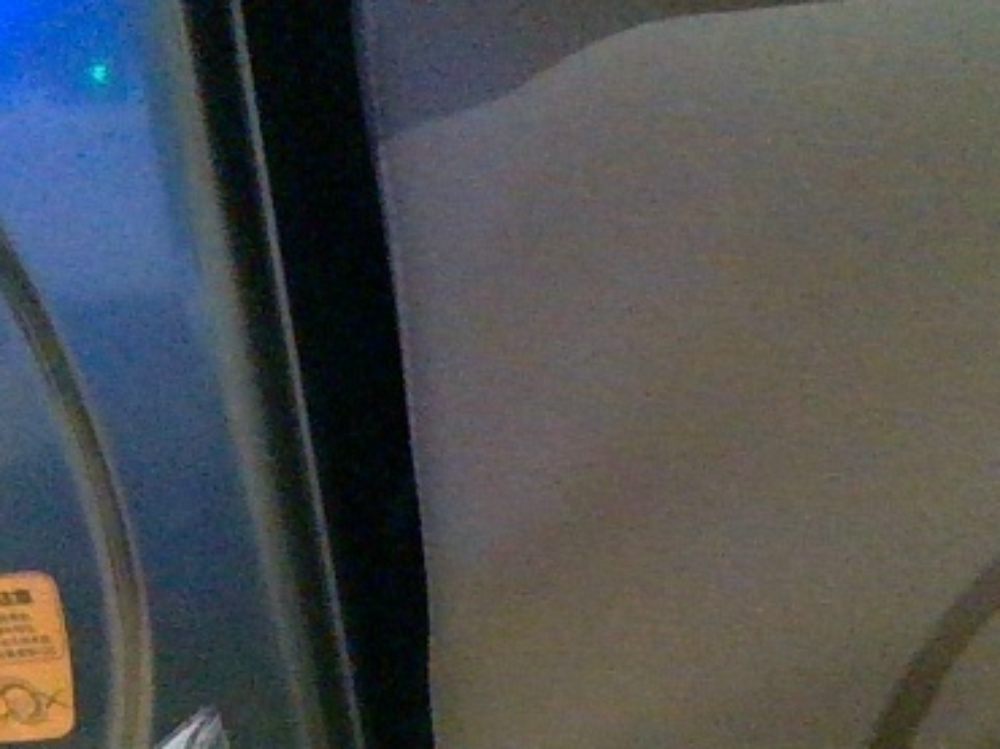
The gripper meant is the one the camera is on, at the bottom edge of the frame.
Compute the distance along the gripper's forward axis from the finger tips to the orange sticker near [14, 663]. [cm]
Around 16.4 cm
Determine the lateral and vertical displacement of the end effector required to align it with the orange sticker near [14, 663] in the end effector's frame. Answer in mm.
165 mm to the left, then 129 mm down
